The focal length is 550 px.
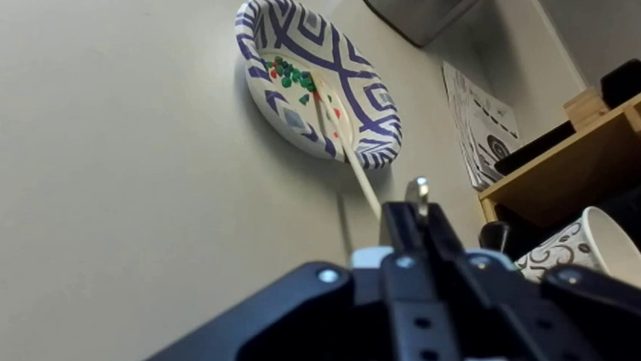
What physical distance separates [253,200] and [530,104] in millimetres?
513

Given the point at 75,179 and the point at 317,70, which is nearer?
the point at 75,179

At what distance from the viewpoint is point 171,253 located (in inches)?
10.17

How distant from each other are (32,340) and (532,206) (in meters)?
0.459

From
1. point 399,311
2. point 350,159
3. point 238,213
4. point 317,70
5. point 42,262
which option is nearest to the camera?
point 399,311

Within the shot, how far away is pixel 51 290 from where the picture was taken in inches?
8.30

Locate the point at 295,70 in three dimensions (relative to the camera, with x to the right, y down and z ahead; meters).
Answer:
(-0.019, -0.084, 0.420)

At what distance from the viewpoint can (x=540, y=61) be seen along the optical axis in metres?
0.730

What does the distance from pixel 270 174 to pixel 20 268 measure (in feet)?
0.532

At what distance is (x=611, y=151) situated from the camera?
0.474 metres

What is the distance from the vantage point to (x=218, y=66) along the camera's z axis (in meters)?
0.365

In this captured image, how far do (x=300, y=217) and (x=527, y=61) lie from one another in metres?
0.534

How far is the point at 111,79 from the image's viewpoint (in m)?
0.294

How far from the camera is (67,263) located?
0.222 meters

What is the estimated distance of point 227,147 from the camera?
12.91 inches

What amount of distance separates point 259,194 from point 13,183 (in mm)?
135

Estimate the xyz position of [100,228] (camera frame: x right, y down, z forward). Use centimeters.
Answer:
(-9.8, 2.1, 24.0)

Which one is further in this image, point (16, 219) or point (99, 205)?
point (99, 205)

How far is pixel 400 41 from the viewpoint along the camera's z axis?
2.063 ft

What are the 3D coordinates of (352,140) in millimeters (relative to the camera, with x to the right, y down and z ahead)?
(25, -30, 418)

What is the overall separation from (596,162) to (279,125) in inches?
12.02

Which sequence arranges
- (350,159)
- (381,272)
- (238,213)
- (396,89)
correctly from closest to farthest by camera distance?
(381,272), (238,213), (350,159), (396,89)

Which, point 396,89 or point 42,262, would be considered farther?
point 396,89
